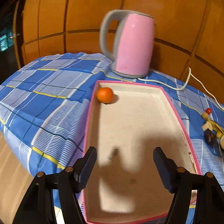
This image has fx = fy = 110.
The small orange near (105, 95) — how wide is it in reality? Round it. 0.04 m.
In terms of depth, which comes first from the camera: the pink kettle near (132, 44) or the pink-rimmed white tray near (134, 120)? The pink-rimmed white tray.
